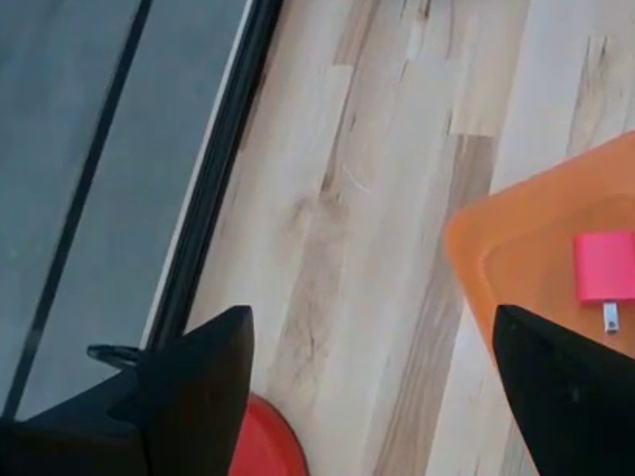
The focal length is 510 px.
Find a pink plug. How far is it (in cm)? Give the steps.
Position in the image: (606, 257)
Edge pixels: (604, 233), (614, 333)
Size in the image = √((614 − 604)² + (333 − 233)²) = 100 px
Physical size ≈ 5.7 cm
Depth = focal length × physical size ÷ size in the image = 510 × 5.7 ÷ 100 = 29.1 cm
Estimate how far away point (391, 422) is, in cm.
34.0
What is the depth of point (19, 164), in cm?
211.6
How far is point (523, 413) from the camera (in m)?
0.09
